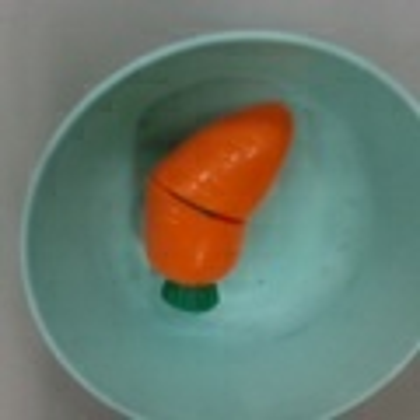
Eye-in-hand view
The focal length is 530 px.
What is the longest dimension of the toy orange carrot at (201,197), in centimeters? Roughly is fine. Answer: It comes to about 6 cm.
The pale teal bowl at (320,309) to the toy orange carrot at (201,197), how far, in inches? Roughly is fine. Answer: They're about 3 in apart.
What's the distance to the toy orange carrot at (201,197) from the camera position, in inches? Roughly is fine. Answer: Approximately 6 in.
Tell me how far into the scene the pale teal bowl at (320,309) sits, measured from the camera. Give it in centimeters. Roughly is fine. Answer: Depth: 20 cm.
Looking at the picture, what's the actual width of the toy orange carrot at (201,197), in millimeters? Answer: Something like 32 mm.
